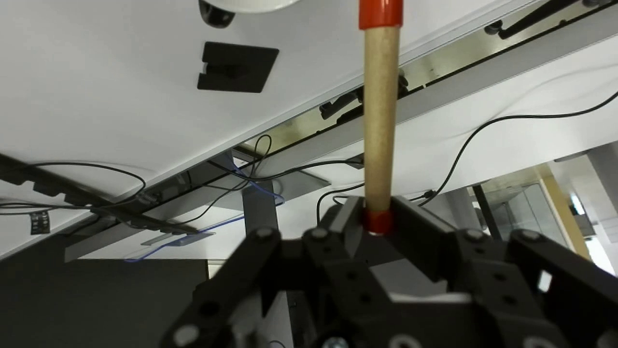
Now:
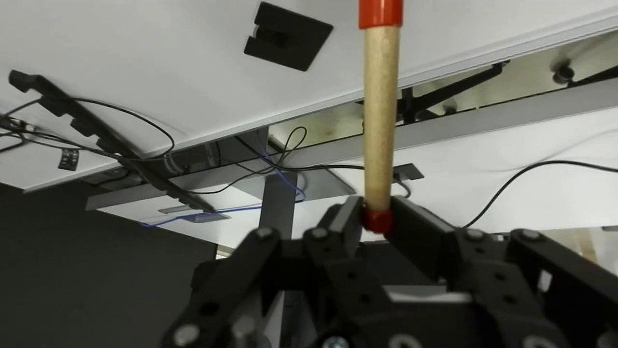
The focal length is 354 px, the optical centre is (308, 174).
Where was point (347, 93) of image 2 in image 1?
[303, 102]
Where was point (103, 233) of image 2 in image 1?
[89, 280]
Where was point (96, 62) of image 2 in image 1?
[49, 127]
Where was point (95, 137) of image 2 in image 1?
[62, 195]
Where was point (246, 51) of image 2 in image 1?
[199, 87]
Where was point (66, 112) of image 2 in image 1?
[26, 179]
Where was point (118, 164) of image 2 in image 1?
[90, 213]
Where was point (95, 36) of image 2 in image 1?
[43, 104]
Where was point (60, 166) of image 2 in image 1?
[32, 232]
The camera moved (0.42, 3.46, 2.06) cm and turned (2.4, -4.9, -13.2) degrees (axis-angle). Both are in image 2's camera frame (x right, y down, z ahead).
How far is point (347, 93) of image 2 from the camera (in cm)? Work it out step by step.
In image 1: (303, 102)
Lens distortion: small
Without the rotation = (303, 102) rotated by (-2.4, 4.9, 13.2) degrees = (348, 121)
Shift in y = 121 - 93 = 28 px
Pixels from centre = 121 - 174 = -53 px
Depth = (focal length * move down - pixels from centre * move ahead) / shift = (354 * 3.46 - (-53) * 2.06) / 28 = (1224.84 - (-109.18)) / 28 = 1334.02 / 28 = 47.6 cm
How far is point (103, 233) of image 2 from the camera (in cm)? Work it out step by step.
In image 1: (89, 280)
Lens distortion: small
Without the rotation = (89, 280) rotated by (-2.4, 4.9, 13.2) degrees = (108, 243)
Shift in y = 243 - 233 = 10 px
Pixels from centre = 243 - 174 = 69 px
Depth = (focal length * move down - pixels from centre * move ahead) / shift = (354 * 3.46 - 69 * 2.06) / 10 = (1224.84 - 142.14) / 10 = 1082.7 / 10 = 108.3 cm
